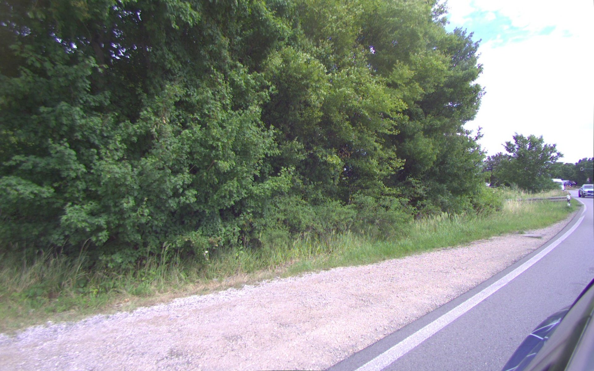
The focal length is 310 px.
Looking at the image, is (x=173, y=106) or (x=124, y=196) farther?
(x=173, y=106)

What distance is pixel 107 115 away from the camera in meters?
5.83

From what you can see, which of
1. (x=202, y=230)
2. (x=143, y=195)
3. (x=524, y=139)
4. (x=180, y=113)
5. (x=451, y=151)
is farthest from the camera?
(x=524, y=139)

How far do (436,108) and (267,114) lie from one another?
8618 mm

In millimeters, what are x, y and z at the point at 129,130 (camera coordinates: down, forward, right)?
(-816, 5014, -2671)

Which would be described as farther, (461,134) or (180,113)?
(461,134)

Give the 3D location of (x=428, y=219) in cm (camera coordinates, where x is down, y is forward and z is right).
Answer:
(134, 1123, 497)

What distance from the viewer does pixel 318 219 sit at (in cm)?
933

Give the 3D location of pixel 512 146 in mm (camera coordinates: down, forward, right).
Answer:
(-4185, 37255, 26569)

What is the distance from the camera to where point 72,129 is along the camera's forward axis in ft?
15.3

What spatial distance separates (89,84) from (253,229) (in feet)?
15.4

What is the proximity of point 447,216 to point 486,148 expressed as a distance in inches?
126

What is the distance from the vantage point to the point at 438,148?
12.6m

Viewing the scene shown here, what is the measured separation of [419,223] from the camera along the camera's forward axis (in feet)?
34.6

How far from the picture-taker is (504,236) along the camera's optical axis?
9.44m

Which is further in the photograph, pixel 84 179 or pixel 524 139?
pixel 524 139

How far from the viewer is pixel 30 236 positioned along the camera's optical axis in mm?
5603

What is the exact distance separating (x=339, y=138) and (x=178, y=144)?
5.27 metres

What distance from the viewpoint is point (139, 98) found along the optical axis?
608cm

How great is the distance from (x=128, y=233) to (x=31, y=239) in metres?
1.96

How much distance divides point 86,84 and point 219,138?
2.08 m

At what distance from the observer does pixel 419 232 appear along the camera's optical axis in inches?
375

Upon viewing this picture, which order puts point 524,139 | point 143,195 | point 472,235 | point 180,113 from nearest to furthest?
point 143,195 < point 180,113 < point 472,235 < point 524,139
